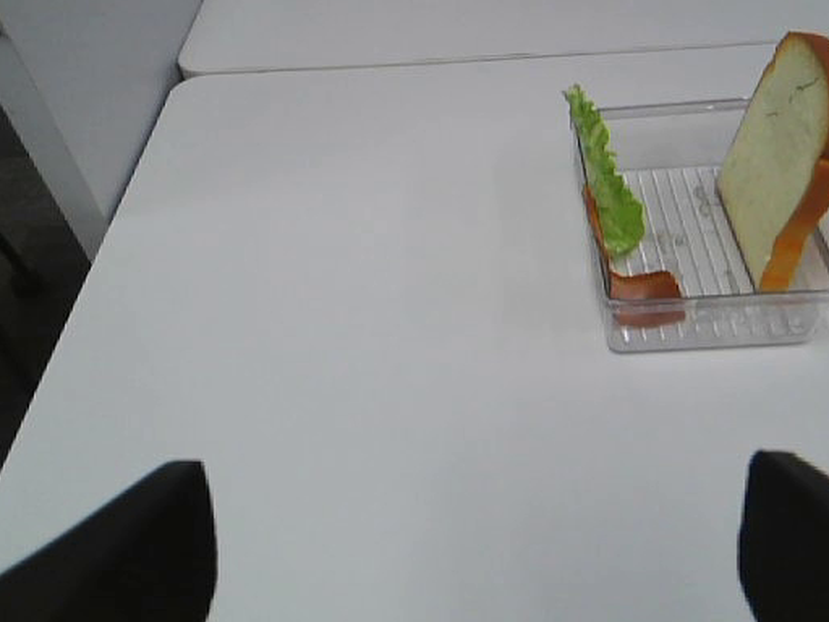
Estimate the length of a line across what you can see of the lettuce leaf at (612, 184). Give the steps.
Actual size ≈ 10.2 cm
Edge pixels: (590, 101), (630, 249)
Apparent size = √((630 - 590)² + (249 - 101)²) = 153 px
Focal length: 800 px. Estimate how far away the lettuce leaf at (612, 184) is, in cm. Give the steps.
Distance from the camera = focal length × actual size / apparent size = 800 × 10.2 / 153 = 53.3 cm
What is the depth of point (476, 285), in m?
0.528
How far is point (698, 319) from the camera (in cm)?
46.5
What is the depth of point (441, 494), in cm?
42.5
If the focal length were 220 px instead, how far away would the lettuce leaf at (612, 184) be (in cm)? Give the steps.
Distance from the camera = focal length × actual size / apparent size = 220 × 10.2 / 153 = 14.7 cm
